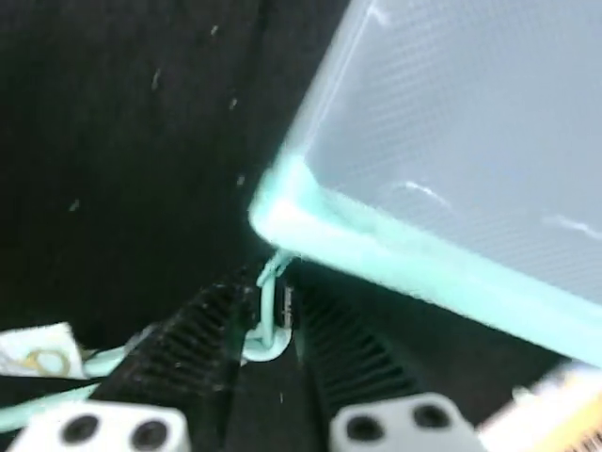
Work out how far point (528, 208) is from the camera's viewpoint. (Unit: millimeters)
126 millimeters.
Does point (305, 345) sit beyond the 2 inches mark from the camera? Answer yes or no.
Yes.
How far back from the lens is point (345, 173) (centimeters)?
12 centimeters.
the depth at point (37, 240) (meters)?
0.13 meters.
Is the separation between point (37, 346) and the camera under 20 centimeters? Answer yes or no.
Yes.
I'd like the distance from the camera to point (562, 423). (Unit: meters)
0.15 meters.
